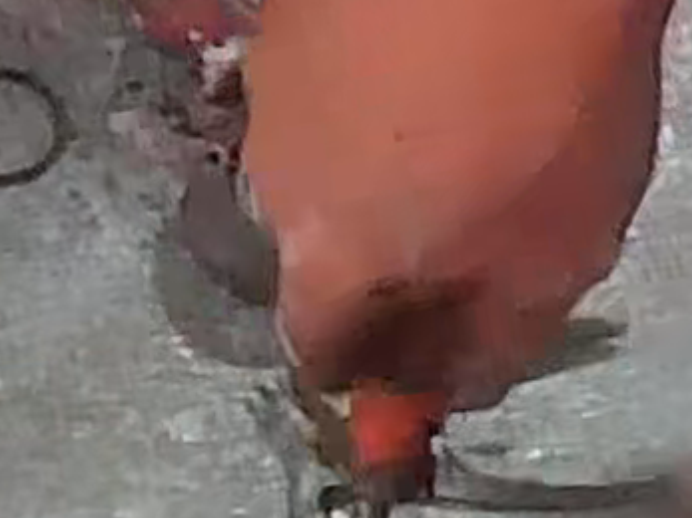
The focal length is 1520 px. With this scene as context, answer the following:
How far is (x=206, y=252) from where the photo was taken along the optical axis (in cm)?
53.0

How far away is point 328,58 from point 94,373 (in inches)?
9.04

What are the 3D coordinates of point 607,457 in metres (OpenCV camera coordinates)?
(0.085, 0.065, 0.530)

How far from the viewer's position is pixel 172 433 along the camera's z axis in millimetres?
499

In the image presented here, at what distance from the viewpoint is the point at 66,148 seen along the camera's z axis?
53.6 cm

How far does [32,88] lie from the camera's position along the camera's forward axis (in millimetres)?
545

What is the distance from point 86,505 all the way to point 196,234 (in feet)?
0.34

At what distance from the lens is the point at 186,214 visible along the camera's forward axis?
0.53 meters

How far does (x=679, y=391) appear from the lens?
54.6cm

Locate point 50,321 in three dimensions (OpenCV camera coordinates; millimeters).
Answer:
(-99, 22, 508)

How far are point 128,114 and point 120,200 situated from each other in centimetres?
3.5

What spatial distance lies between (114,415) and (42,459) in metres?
0.03

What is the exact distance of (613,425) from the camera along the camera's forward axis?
0.54m

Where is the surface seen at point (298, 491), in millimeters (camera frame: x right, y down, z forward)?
(-16, 74, 497)

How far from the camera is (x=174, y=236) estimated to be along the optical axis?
530mm

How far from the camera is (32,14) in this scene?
0.56 m
